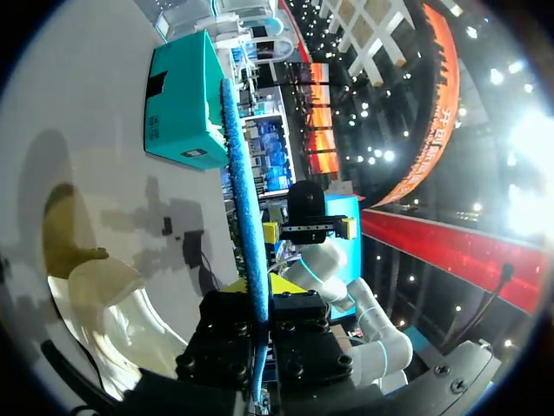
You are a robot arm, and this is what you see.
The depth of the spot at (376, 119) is 4.42 metres.
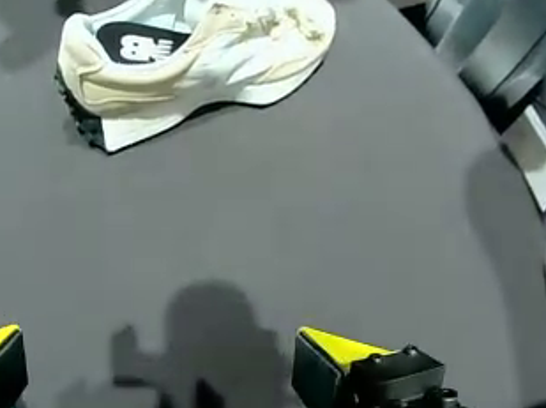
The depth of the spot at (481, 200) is 0.39 metres.
